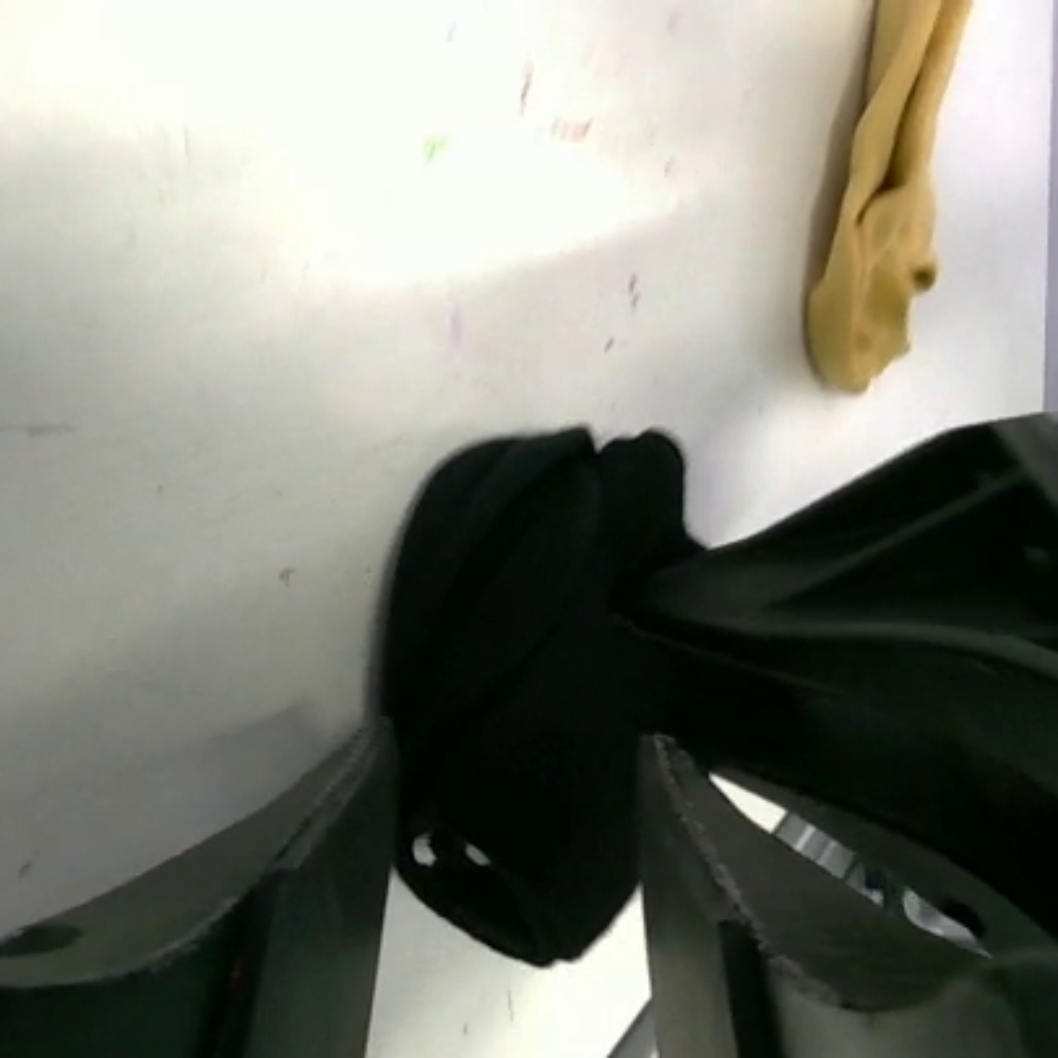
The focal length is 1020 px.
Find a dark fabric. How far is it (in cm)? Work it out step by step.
Location: (517, 689)
Edges: (475, 936), (568, 431)
Span in pixels = sqrt((568 - 475)^2 + (936 - 431)^2) = 513 px
Physical span: about 9.9 cm
Depth = focal length * physical span / span in pixels = 1020 * 9.9 / 513 = 19.7 cm
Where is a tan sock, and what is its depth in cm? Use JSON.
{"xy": [882, 261], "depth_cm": 31.3}
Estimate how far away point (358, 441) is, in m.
0.169
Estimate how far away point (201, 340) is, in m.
0.143
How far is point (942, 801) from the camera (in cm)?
16.3
